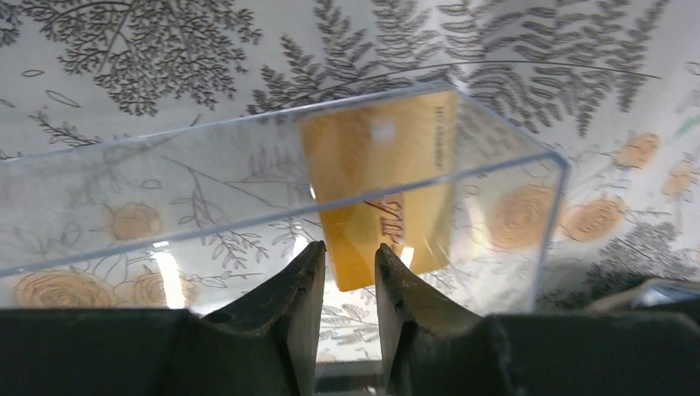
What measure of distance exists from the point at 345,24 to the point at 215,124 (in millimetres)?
56

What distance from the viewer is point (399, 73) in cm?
13.0

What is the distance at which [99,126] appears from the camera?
0.411ft

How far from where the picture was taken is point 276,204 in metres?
0.152

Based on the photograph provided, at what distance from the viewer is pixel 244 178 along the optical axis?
144 millimetres

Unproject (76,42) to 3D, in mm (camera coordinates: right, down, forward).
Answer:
(-82, -47, 111)

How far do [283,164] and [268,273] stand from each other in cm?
5.9

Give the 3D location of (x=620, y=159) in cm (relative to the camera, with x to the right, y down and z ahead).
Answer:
(12.5, -1.8, 16.7)

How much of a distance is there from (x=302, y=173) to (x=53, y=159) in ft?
0.285

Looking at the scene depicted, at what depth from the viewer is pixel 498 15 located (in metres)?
0.124

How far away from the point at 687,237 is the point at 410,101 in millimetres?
193

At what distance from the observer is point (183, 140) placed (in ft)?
0.434

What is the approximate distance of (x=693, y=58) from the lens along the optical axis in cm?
14.4

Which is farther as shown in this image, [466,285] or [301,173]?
[466,285]

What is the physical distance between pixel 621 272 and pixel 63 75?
28.2 cm

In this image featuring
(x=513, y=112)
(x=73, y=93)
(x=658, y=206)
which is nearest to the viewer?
(x=73, y=93)

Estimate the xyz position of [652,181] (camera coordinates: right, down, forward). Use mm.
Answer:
(148, -8, 177)

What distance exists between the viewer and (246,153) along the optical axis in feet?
0.455

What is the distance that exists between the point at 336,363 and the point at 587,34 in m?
0.208

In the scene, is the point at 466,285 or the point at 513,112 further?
the point at 466,285

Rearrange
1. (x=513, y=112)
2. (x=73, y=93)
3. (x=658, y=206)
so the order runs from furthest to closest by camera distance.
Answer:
1. (x=658, y=206)
2. (x=513, y=112)
3. (x=73, y=93)

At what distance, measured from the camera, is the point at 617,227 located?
0.192 meters
